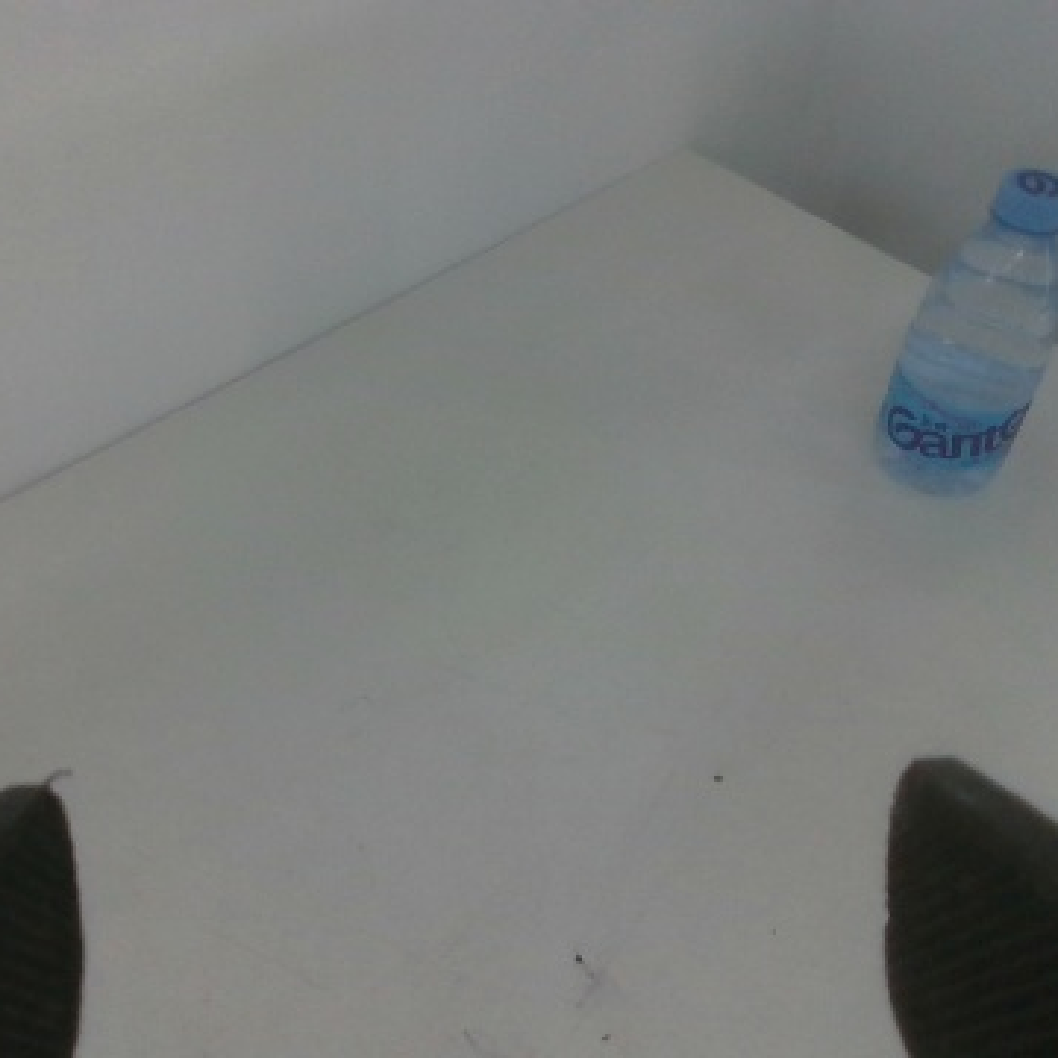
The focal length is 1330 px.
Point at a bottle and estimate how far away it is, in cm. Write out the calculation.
Position in the image: (977, 348)
Opposite edges: (919, 307), (1046, 354)
Apparent size = √((1046 − 919)² + (354 − 307)²) = 135 px
Real size ≈ 5.8 cm
Depth = focal length × real size / apparent size = 1330 × 5.8 / 135 = 57.1 cm
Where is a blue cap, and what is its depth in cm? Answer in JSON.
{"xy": [1035, 201], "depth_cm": 55.3}
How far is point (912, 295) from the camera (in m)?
0.796
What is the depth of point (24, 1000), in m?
0.105
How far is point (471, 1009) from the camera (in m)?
0.498
